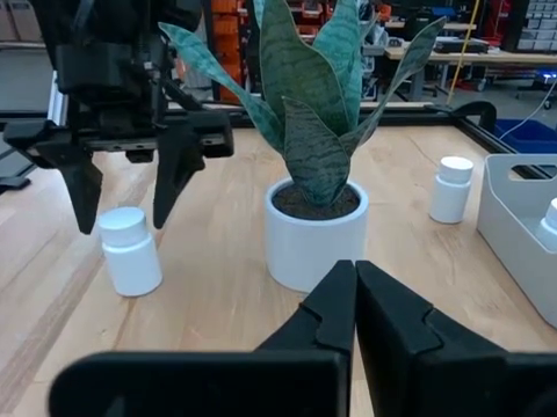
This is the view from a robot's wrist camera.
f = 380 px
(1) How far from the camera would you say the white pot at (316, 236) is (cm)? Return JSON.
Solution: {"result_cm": 30.5}
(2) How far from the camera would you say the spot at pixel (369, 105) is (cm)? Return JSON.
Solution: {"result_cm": 82.2}
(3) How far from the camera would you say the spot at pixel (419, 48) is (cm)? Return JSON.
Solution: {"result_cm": 22.2}
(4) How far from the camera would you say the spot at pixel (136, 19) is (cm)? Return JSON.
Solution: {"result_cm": 31.9}
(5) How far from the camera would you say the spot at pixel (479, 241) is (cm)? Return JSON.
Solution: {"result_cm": 38.9}
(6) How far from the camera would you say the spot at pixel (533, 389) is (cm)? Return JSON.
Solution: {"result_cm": 3.3}
